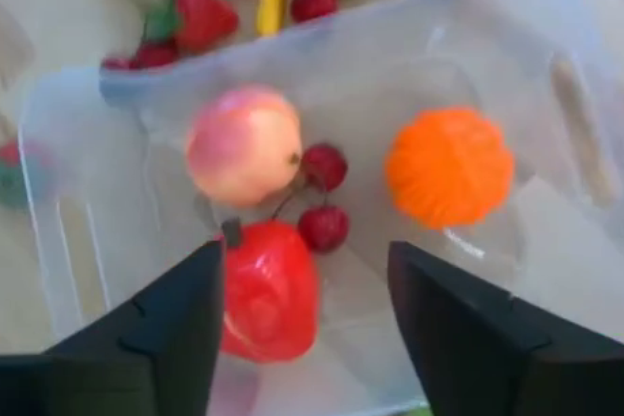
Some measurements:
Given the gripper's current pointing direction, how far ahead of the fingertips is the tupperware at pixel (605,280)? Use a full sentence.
The gripper's remaining advance to be level with the tupperware at pixel (605,280) is 7.8 cm.
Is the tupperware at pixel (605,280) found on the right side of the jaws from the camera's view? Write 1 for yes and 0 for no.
1
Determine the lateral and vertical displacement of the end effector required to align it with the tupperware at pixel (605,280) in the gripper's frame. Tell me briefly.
You'd move 14.1 cm right and 5.6 cm down.
